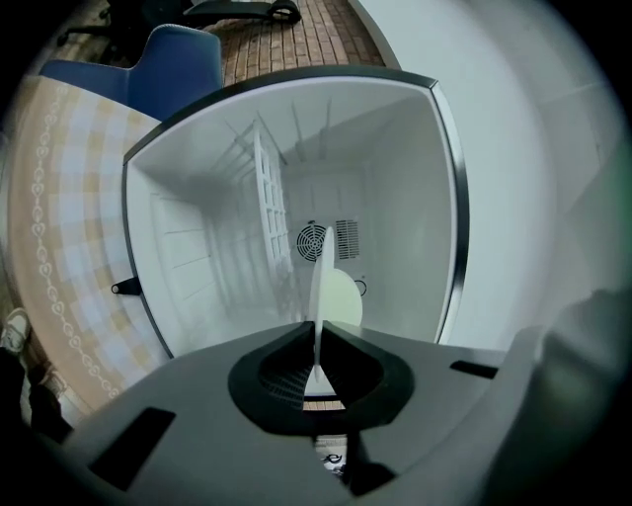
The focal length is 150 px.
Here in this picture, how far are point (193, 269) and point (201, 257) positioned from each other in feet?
0.129

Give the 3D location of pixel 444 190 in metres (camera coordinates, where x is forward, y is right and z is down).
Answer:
(0.114, 0.128, -0.060)

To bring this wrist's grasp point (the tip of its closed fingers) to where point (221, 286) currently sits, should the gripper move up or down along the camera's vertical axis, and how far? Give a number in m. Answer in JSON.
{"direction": "down", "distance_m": 0.039}

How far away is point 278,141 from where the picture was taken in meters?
0.191

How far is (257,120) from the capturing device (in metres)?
0.133

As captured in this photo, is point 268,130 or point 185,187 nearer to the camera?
point 268,130

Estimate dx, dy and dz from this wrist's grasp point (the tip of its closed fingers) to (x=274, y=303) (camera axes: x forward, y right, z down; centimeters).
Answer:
(25.1, -11.3, 8.2)

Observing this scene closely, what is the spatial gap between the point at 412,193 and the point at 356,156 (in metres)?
0.153

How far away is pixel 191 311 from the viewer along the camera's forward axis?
239mm

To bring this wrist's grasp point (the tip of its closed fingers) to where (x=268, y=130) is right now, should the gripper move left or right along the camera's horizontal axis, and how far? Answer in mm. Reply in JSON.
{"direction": "left", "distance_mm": 70}

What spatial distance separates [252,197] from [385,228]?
0.291m

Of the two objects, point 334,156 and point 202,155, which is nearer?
point 202,155

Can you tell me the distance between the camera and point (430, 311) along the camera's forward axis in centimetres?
15.1

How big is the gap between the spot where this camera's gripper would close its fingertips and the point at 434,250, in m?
0.142

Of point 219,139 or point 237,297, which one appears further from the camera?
point 237,297

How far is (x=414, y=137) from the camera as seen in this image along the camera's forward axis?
5.12 inches

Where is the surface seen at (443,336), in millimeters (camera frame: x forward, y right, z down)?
(135, 159, 106)

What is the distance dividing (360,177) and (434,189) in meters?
0.193

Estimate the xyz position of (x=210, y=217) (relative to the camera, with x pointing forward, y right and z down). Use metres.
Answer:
(0.317, -0.255, -0.081)

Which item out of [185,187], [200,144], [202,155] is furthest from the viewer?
[185,187]

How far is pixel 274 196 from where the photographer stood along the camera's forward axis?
192mm

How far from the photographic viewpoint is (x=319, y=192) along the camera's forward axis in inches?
12.03

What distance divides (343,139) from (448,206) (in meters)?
0.181

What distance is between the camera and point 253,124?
134mm

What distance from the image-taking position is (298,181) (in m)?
0.301

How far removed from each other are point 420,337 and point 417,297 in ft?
0.194

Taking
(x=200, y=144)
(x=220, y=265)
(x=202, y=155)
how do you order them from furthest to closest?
(x=220, y=265), (x=202, y=155), (x=200, y=144)
